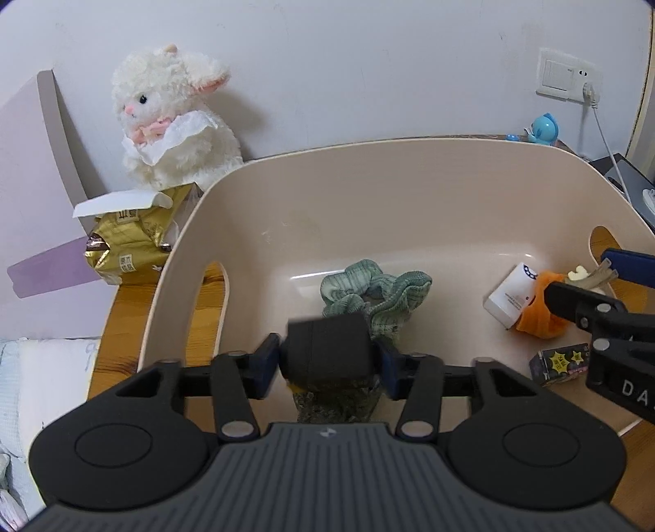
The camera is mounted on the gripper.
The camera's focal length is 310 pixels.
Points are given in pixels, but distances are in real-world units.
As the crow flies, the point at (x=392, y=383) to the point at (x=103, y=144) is 54 cm.
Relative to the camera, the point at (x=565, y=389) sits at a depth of 17 cm.
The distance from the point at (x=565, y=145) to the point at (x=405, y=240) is 47 cm.
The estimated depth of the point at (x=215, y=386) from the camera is 8 cm.
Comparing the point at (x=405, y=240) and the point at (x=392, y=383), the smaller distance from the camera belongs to the point at (x=392, y=383).
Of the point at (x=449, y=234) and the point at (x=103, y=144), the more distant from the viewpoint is the point at (x=103, y=144).
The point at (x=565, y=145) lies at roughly 42 cm from the camera.
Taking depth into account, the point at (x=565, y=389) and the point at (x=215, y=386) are 24 cm apart.
